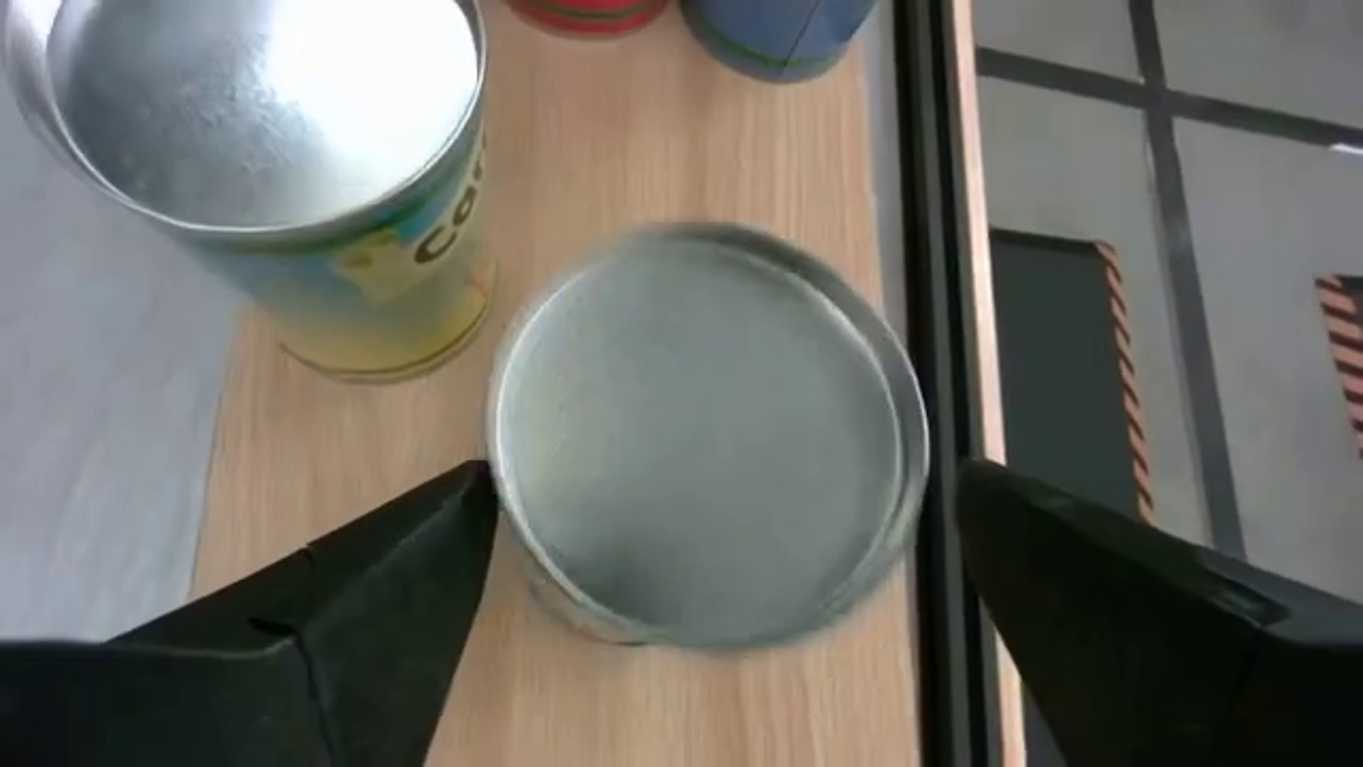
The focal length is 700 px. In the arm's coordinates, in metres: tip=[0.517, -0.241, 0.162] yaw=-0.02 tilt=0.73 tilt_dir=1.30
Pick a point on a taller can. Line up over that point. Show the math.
Taller can: at (277, 171)
Where the gripper would land: (747, 506)
Offset right in the image ≈ -0.074 m
Offset up in the image ≈ 0.046 m
Image right, in the arm's axes = (cos(yaw), sin(yaw)) = (cos(-0.02), sin(-0.02)) = (1.000, -0.020)
Image up, in the arm's axes = (-sin(yaw), cos(yaw)) = (0.020, 1.000)
Move = offset right × image right + offset up × image up = -0.074 × (1.000, -0.020) + 0.046 × (0.020, 1.000) = (-0.073, 0.047) m
Goal = tip + move = (0.517, -0.241) + (-0.073, 0.047) = (0.444, -0.194) m
Length of the move = √((-0.073)² + 0.047²) = 0.087 m
Lined up to begin with (within 0.02 m)? 0.087 ≥ 0.02, so no
